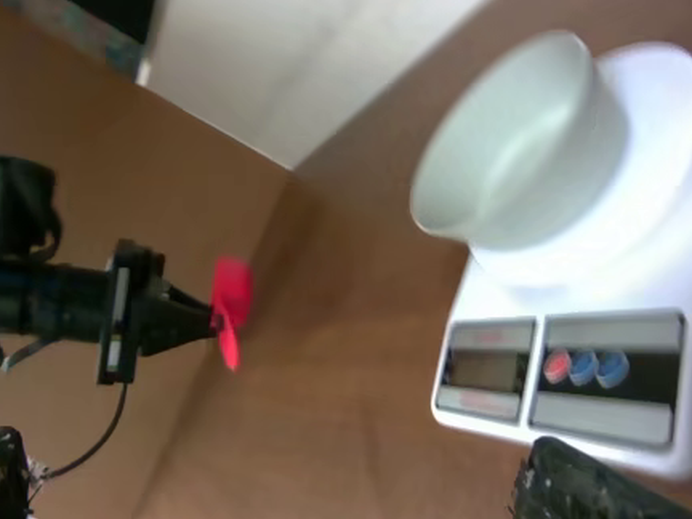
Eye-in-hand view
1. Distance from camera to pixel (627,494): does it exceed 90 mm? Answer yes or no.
no
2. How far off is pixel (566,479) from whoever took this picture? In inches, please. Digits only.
3.4
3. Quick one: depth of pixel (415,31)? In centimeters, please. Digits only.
73.1
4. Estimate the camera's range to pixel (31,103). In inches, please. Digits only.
36.3
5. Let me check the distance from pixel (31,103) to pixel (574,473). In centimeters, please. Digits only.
110.0
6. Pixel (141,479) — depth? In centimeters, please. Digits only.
89.4
